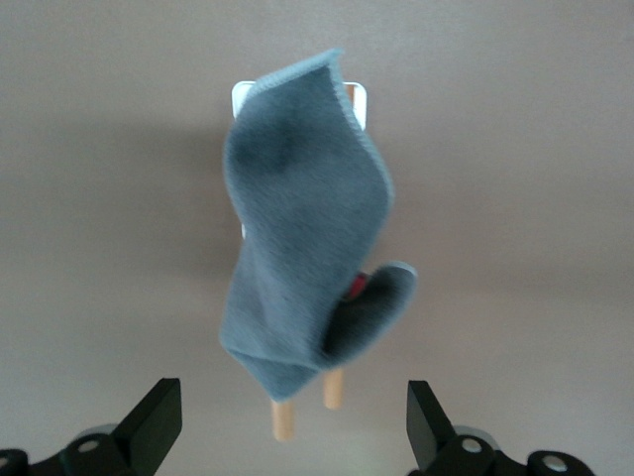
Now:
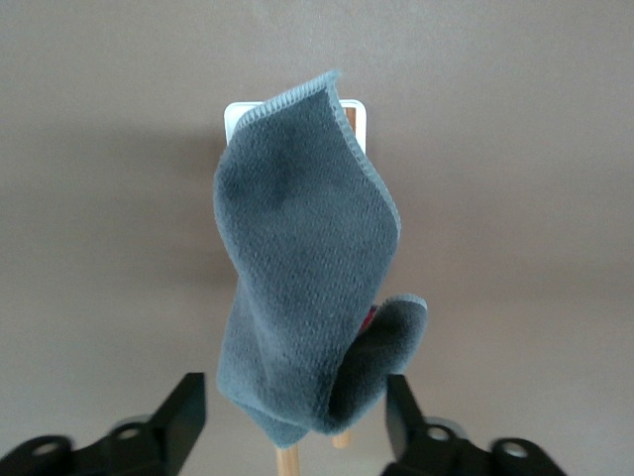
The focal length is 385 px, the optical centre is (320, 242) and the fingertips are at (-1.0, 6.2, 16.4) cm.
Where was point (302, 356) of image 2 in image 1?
[301, 298]
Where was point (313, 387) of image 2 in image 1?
[310, 324]
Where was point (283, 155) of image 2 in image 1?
[288, 123]
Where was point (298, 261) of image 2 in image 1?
[299, 217]
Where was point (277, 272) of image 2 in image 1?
[280, 225]
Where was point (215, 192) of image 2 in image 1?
[225, 155]
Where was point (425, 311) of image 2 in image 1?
[415, 279]
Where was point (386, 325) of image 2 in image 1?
[377, 287]
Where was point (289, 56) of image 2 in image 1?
[295, 38]
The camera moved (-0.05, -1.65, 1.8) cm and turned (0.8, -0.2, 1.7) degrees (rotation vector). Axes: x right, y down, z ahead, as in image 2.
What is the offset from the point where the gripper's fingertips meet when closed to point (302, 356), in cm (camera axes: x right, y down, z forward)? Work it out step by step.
Match in image 1: (301, 298)
Lens distortion: small
Without the rotation = (301, 298) rotated by (-0.8, 0.2, -1.7) degrees = (304, 304)
Shift in y = 304 - 356 = -52 px
Pixels from centre = 304 - 242 = 62 px
Depth = (focal length * move down - pixels from centre * move ahead) / shift = (385 * (-1.65) - 62 * 1.8) / (-52) = (-635.25 - 111.6) / (-52) = -746.85 / (-52) = 14.4 cm
Right of the camera = (x - centre x) * depth / focal length = (302 - 320) * 14.4 / 385 = -0.7 cm
Down from the camera = (y - centre y) * depth / focal length = (356 - 242) * 14.4 / 385 = 4.3 cm
From the fingertips = (right, down, depth) - fingertips = (-0.7, 4.3, 14.4) - (-1.0, 6.2, 16.4) = (0.3, -1.9, -2.0) cm
Would closing now pinch that exact spot? no
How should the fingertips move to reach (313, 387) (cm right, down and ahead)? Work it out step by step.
Match in image 1: (310, 324)
Lens distortion: small
Without the rotation = (310, 324) rotated by (-0.8, 0.2, -1.7) degrees = (314, 330)
Shift in y = 330 - 387 = -57 px
Pixels from centre = 330 - 242 = 88 px
Depth = (focal length * move down - pixels from centre * move ahead) / shift = (385 * (-1.65) - 88 * 1.8) / (-57) = (-635.25 - 158.4) / (-57) = -793.65 / (-57) = 13.9 cm
Right of the camera = (x - centre x) * depth / focal length = (313 - 320) * 13.9 / 385 = -0.3 cm
Down from the camera = (y - centre y) * depth / focal length = (387 - 242) * 13.9 / 385 = 5.2 cm
From the fingertips = (right, down, depth) - fingertips = (-0.3, 5.2, 13.9) - (-1.0, 6.2, 16.4) = (0.7, -1.0, -2.5) cm
Would closing now pinch that exact spot? maybe
